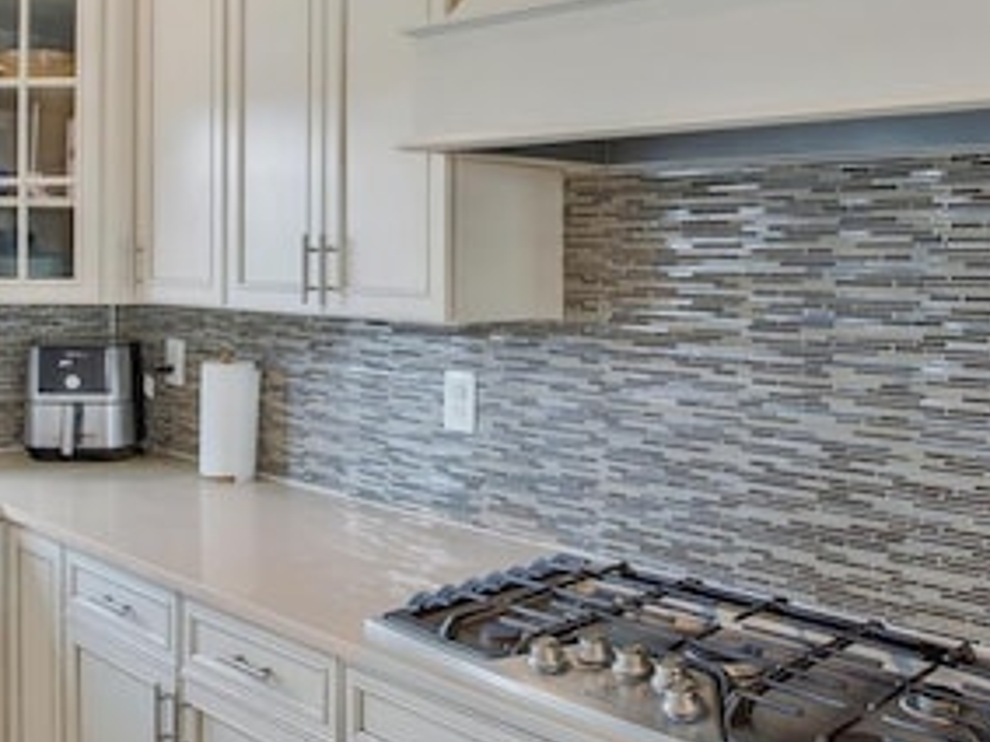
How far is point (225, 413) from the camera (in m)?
2.76
